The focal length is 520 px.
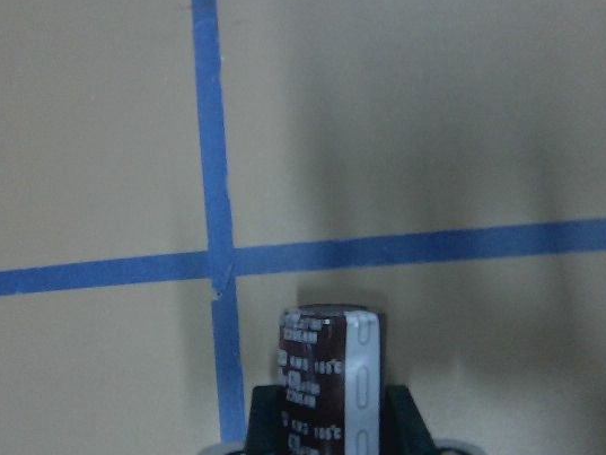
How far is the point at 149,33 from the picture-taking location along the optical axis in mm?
194

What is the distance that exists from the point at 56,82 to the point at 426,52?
0.457 ft

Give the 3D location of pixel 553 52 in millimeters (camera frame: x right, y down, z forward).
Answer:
(79, -55, 165)

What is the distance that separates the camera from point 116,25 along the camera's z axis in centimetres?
19.7

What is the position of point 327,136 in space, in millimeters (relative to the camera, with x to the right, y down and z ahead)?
(8, -31, 179)

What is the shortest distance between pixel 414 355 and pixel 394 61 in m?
0.097

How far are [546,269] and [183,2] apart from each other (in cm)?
15.6

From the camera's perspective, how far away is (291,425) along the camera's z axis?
0.476ft

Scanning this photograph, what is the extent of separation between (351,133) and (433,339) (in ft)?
0.240

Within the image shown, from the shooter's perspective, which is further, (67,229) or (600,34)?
(67,229)

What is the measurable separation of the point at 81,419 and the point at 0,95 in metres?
0.131

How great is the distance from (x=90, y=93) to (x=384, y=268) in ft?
0.421

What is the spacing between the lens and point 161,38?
193 millimetres

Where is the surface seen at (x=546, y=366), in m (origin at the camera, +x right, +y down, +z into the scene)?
(0.075, 0.043, 0.162)

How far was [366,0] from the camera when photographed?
0.585 feet

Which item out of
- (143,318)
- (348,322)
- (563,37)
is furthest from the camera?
(143,318)

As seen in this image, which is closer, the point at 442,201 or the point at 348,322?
the point at 348,322

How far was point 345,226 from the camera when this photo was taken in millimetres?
177

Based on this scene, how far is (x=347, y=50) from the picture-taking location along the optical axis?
17.9 centimetres

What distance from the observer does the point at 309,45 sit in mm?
182

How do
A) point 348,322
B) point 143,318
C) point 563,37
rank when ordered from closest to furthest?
point 348,322 < point 563,37 < point 143,318

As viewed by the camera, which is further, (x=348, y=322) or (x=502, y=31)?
(x=502, y=31)

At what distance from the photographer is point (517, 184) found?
0.166m
